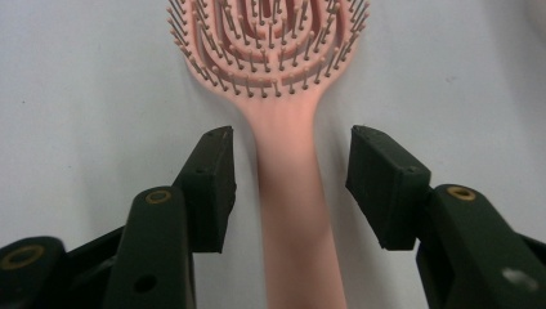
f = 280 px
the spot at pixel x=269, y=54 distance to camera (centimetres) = 9.5
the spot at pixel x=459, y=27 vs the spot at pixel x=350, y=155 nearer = spot at pixel x=350, y=155
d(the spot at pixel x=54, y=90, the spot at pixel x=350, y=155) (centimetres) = 12.8
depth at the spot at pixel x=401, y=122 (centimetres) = 11.6
